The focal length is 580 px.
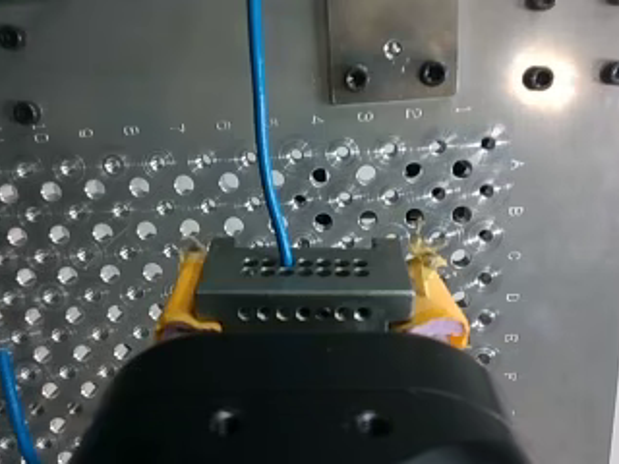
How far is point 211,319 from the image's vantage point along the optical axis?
0.391 ft

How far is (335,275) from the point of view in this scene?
0.398 ft

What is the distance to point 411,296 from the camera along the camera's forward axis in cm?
11.6

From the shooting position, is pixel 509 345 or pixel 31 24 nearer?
pixel 31 24

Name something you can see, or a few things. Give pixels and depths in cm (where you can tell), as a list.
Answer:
- blue cable (264, 145)
- dark grey connector (300, 294): 11.6 cm

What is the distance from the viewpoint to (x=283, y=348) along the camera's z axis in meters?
0.085

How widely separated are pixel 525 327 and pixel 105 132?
0.206 m

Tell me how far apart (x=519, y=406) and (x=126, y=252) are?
7.82 inches

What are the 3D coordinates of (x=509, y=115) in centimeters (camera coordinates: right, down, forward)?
(8.2, -4.8, 24.0)

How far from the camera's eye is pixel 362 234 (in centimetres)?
25.8

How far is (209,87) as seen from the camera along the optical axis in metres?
0.243

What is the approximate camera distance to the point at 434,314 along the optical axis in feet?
0.390

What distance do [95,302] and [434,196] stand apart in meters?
0.164

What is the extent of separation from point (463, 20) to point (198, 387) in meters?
0.199

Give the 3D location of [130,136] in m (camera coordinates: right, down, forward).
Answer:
(-0.077, -0.041, 0.250)

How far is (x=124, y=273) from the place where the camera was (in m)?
0.268

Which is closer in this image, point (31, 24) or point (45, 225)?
point (31, 24)
